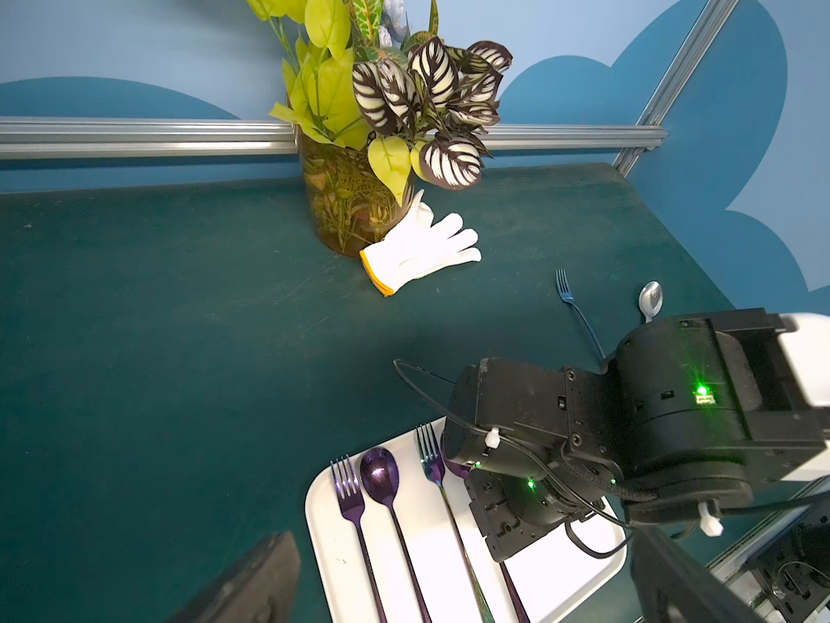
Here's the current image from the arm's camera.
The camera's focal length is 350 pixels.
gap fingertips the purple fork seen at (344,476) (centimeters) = 30.1
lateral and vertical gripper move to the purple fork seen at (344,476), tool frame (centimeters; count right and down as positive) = -12.2, 19.4
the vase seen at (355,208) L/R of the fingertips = left
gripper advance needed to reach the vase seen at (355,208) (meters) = 0.408
